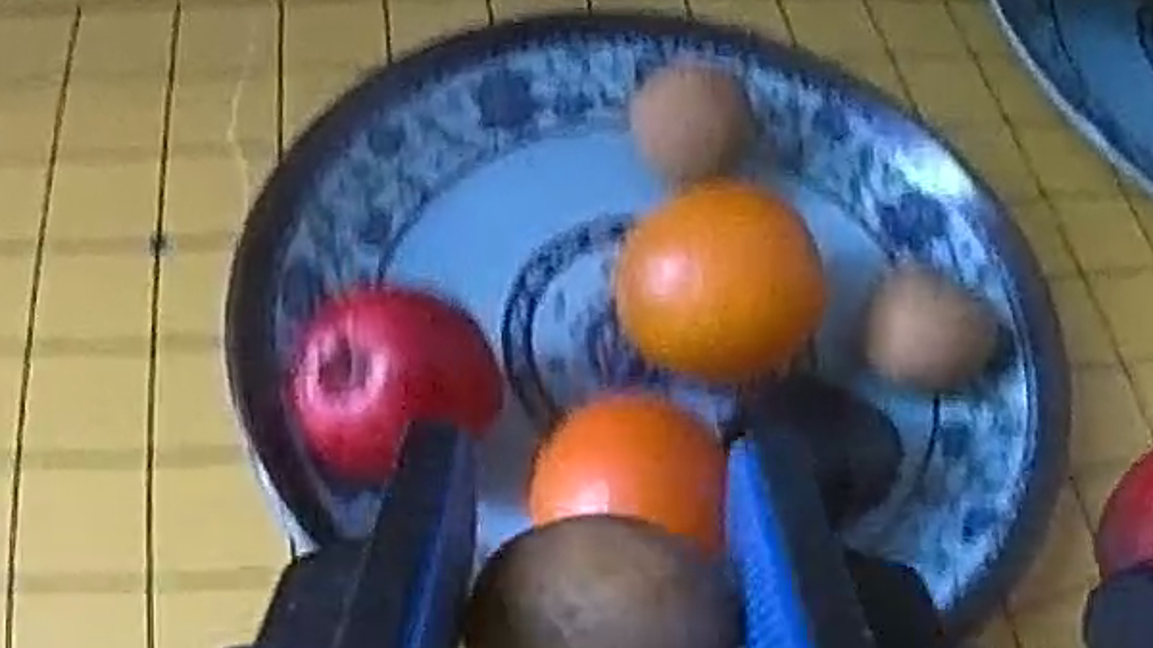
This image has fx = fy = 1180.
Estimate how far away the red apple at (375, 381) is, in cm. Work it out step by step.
Physical size ~ 3.1 cm
Edges: (295, 424), (478, 327)
Apparent size = sqrt((478 - 295)**2 + (424 - 327)**2) = 207 px
Depth = focal length * physical size / apparent size = 1180 * 3.1 / 207 = 17.7 cm
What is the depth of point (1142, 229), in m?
0.251
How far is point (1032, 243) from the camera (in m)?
0.243
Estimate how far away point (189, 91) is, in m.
0.237
